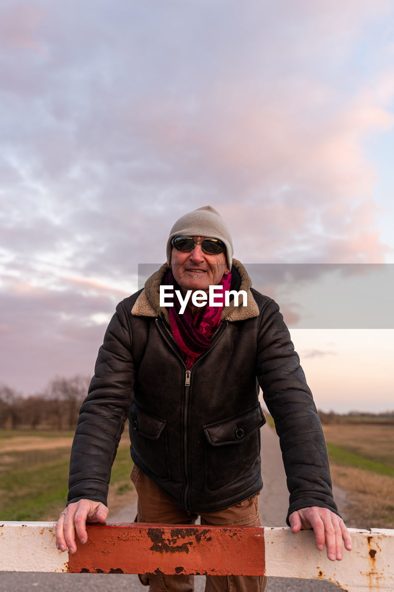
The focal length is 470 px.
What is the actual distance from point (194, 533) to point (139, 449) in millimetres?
1389

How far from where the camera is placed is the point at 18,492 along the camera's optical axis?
48.6ft

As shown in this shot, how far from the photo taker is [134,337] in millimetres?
2807

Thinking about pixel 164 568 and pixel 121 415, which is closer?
pixel 164 568

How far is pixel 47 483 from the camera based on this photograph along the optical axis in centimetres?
1633

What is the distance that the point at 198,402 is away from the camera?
8.95ft

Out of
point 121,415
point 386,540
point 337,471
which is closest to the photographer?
point 386,540

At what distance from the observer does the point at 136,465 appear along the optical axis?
126 inches

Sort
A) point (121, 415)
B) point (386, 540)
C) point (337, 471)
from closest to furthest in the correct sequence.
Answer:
point (386, 540) → point (121, 415) → point (337, 471)

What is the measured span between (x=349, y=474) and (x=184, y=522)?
10612 millimetres

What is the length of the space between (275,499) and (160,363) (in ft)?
23.0

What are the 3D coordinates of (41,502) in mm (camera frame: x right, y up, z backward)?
(-3587, -4742, -10859)

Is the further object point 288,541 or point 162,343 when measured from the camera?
point 162,343

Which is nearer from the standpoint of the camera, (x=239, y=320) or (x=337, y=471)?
(x=239, y=320)

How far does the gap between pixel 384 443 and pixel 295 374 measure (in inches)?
1446

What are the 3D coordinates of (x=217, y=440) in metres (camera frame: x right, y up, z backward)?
(0.12, -0.84, -2.73)

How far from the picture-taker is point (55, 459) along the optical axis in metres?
29.7

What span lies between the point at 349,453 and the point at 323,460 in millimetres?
23681

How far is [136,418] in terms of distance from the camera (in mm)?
2973

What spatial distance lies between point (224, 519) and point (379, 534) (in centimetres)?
144

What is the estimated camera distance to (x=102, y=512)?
1967 millimetres

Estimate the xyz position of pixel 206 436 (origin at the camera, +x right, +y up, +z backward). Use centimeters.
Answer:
(6, -80, -270)

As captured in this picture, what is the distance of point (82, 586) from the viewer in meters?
4.44
